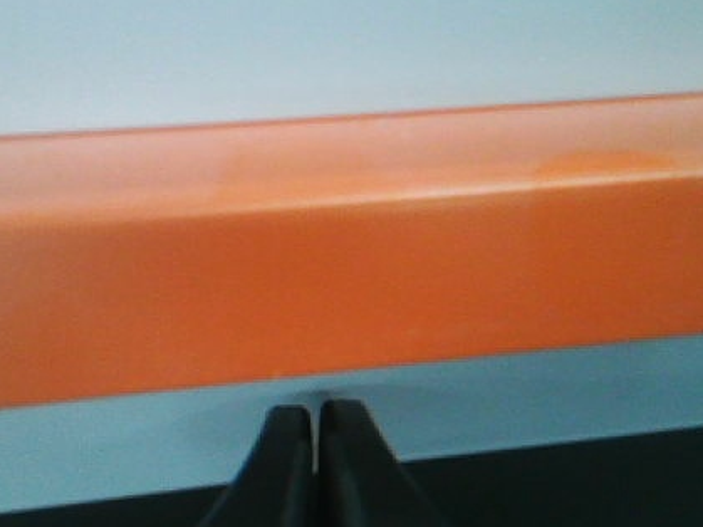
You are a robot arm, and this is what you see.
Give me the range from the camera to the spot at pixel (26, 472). Roughly 13.1 cm.
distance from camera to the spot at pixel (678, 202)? I'd say 9.5 cm.
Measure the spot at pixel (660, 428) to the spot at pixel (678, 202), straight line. About 6.8 cm, straight-line.
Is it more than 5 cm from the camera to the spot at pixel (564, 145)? Yes
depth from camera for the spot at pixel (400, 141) 10.3 cm, roughly.
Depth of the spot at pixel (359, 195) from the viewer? Its depth is about 9.1 cm.
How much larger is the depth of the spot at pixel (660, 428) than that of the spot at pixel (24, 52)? It's 5.1 cm deeper.
